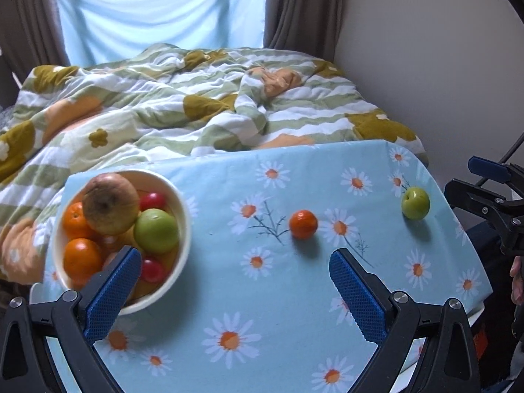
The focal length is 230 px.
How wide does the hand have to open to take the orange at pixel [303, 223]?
approx. 3.8 centimeters
